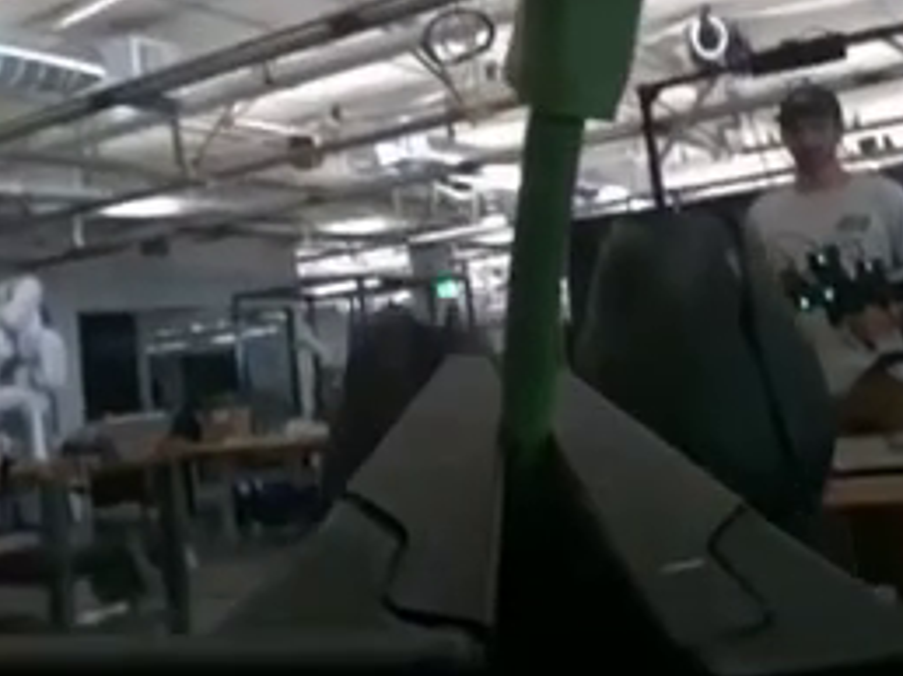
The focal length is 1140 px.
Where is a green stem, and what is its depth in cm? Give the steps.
Pixel: (554, 131)
Edges: (522, 461), (554, 115)
Size in pixels = sqrt((554 - 522)^2 + (461 - 115)^2) = 347 px
True size ≈ 2.7 cm
Depth = focal length * true size / size in pixels = 1140 * 2.7 / 347 = 8.9 cm
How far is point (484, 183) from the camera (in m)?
5.419
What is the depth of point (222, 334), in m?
5.203
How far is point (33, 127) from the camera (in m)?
5.177
